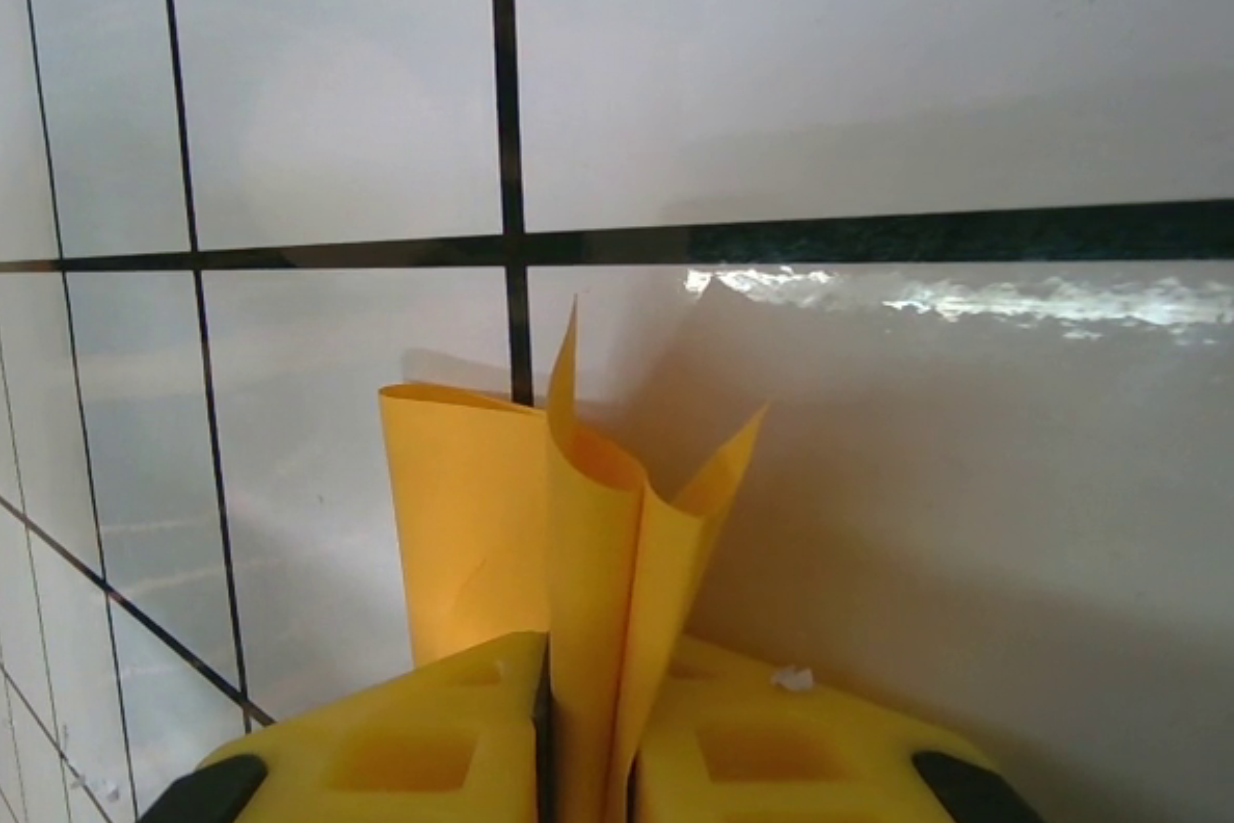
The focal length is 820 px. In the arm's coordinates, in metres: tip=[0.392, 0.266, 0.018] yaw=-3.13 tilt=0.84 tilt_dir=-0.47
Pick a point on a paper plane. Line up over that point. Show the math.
Paper plane: pixel (591, 526)
Spot straight below the gripper: (624, 652)
Offset right in the image ~ 0.017 m (measured in the arm's xy plane; from this camera angle, the point appears left of the landing spot)
Offset up in the image ~ 0.024 m
Image right, in the arm's axes = (cos(yaw), sin(yaw)) = (cos(-3.13), sin(-3.13)) = (-1.000, -0.012)
Image up, in the arm's axes = (-sin(yaw), cos(yaw)) = (0.012, -1.000)
Move = offset right * image right + offset up * image up = 0.017 * (-1.000, -0.012) + 0.024 * (0.012, -1.000) = (-0.017, -0.024) m
Target = tip + move = (0.392, 0.266) + (-0.017, -0.024) = (0.375, 0.242) m
Distance to move = sqrt((-0.017)**2 + (-0.024)**2) = 0.029 m
Lined up to begin with (within 0.02 m)? 0.029 >= 0.02, so no
